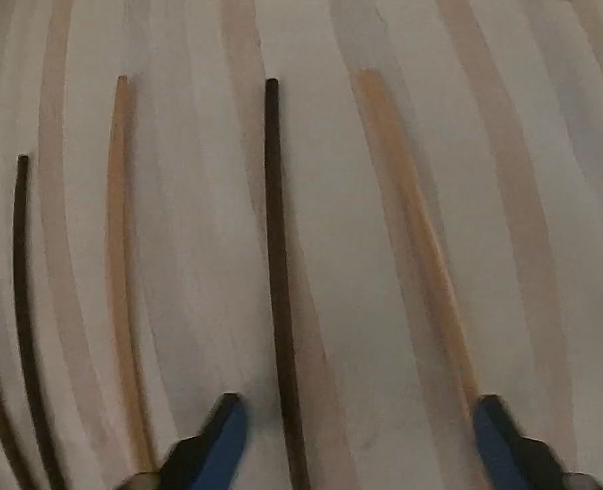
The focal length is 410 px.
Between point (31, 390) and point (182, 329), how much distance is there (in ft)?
0.257

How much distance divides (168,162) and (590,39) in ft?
0.607

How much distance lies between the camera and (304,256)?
0.440 ft

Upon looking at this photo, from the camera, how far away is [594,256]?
0.125 m

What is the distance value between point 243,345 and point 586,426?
0.432 feet

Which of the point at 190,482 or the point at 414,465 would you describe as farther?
the point at 414,465

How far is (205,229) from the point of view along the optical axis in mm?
138

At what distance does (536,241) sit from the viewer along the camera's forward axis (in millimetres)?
128

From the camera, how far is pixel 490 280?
12.8cm

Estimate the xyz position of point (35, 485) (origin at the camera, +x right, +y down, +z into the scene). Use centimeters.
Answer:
(-12.4, 9.9, 13.3)

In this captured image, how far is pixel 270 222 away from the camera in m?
0.135

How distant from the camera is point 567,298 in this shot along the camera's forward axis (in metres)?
0.125

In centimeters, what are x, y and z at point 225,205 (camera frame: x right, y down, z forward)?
(-2.6, -1.3, 13.8)

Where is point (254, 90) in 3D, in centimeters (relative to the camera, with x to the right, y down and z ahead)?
(-1.8, -5.6, 14.3)

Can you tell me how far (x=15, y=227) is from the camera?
0.143 m

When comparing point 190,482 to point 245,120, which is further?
point 245,120

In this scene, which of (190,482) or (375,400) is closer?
(190,482)

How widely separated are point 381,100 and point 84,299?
12.9 centimetres

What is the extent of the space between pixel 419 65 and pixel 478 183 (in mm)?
49

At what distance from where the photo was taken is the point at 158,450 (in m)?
0.130

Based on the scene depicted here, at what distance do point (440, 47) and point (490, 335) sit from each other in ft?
0.355
